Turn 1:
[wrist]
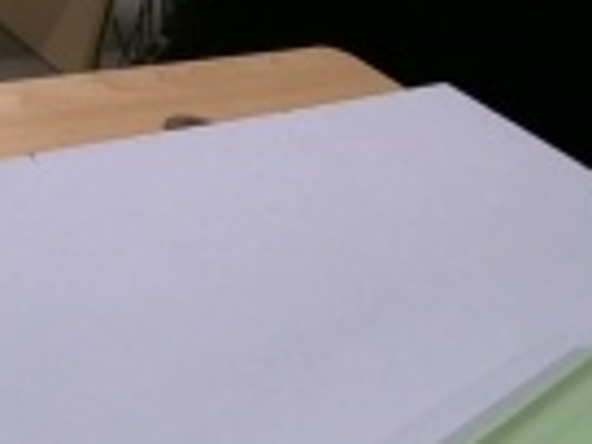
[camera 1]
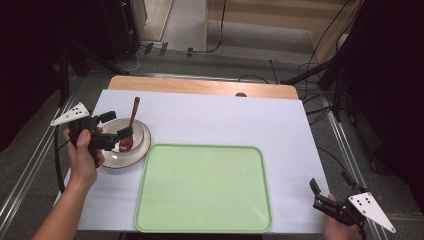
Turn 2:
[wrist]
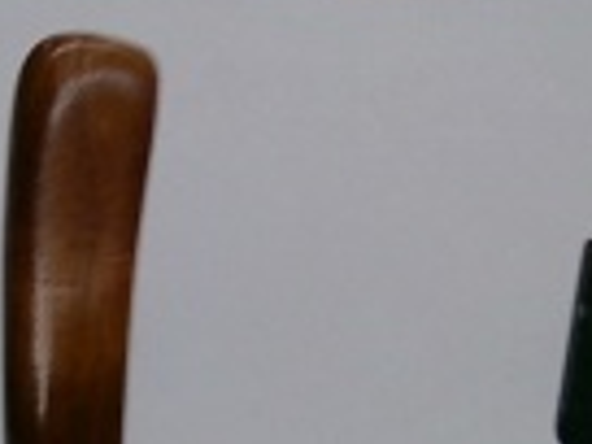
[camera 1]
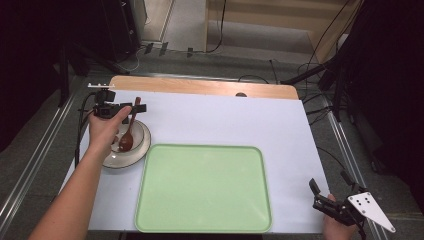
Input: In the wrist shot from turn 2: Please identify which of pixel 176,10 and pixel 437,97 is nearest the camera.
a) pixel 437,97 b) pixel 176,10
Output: b
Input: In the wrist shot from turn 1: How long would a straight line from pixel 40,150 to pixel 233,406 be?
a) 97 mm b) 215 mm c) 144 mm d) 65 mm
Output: b
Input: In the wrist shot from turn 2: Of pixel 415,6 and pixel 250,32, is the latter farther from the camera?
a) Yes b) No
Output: b
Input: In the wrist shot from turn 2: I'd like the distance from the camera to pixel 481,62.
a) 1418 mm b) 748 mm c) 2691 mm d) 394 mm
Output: d
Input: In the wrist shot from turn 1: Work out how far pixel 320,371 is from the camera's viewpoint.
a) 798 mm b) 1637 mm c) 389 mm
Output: c
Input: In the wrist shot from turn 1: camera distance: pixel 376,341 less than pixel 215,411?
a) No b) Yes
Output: a
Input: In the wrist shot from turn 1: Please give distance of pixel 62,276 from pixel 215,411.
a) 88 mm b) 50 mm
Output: a
